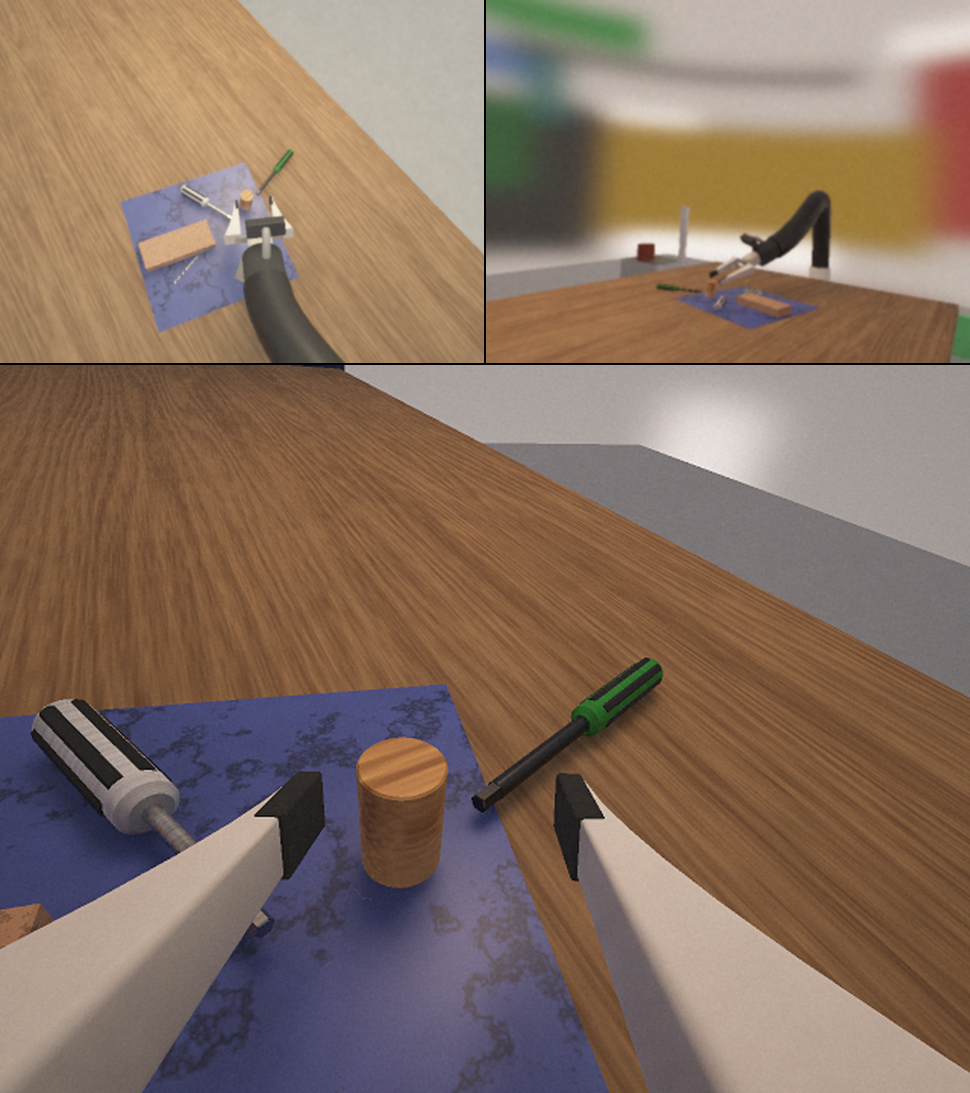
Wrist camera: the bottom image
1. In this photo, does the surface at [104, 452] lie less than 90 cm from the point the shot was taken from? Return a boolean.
true
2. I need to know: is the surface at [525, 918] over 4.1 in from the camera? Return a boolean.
true
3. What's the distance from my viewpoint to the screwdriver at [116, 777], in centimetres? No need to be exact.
Estimated at 17 cm.
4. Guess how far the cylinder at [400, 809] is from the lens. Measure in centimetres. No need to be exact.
Approximately 15 cm.
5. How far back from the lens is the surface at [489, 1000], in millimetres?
Approximately 147 mm.
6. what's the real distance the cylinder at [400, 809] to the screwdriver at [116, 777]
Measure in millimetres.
Looks like 95 mm.
